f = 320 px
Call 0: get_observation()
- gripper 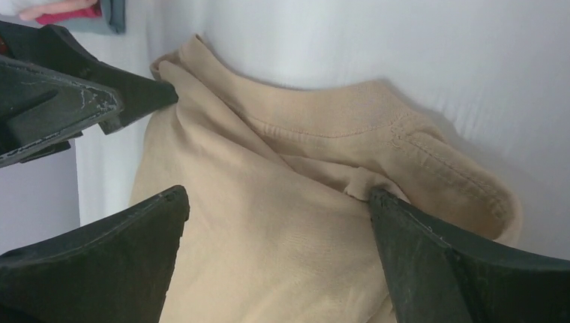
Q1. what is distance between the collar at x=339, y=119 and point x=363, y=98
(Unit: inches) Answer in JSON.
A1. {"answer_in": 0.6}

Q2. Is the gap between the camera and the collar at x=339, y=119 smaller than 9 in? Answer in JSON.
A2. {"answer": true}

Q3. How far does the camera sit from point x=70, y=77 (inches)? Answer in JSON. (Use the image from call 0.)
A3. {"answer_in": 7.5}

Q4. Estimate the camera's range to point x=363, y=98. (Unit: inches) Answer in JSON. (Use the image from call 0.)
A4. {"answer_in": 5.8}

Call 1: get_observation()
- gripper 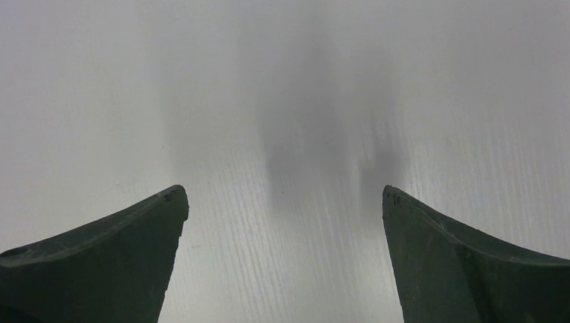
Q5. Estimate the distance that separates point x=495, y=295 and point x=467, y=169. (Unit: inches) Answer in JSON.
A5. {"answer_in": 5.9}

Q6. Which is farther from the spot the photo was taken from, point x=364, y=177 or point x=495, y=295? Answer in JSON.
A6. {"answer": "point x=364, y=177"}

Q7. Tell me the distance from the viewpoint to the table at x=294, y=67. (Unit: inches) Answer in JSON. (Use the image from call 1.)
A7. {"answer_in": 8.2}

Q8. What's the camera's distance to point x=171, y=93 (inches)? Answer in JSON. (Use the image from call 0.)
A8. {"answer_in": 10.9}

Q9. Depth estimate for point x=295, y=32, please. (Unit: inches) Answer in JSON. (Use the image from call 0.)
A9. {"answer_in": 7.0}

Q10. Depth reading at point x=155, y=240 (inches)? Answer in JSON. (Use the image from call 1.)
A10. {"answer_in": 4.7}

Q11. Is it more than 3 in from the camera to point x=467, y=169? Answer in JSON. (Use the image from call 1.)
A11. {"answer": true}

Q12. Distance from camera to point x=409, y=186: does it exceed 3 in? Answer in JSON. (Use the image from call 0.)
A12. {"answer": true}

